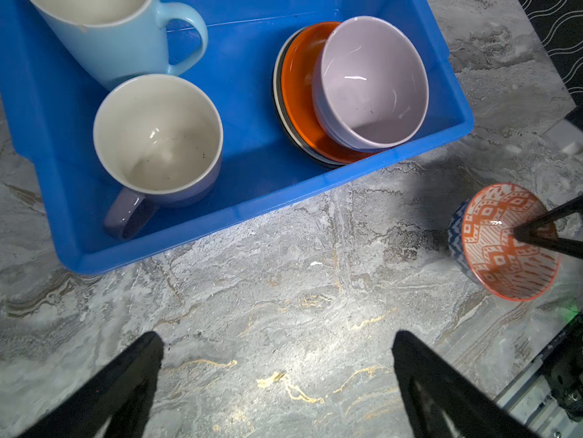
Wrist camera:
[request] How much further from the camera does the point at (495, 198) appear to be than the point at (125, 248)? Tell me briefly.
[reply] The difference in camera distance, the point at (495, 198) minus the point at (125, 248), is 15.1 cm.
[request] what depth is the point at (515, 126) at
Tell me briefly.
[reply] In this image, the depth of the point at (515, 126) is roughly 41.6 cm.
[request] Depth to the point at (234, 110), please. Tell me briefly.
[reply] The camera sees the point at (234, 110) at a depth of 27.8 cm.
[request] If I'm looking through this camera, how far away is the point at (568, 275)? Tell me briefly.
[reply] Looking through the camera, the point at (568, 275) is about 39.7 cm away.
